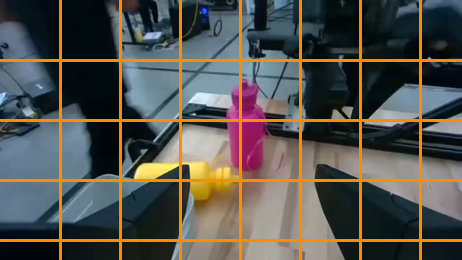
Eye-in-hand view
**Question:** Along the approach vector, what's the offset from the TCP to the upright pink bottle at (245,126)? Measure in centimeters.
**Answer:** 31.7 centimetres

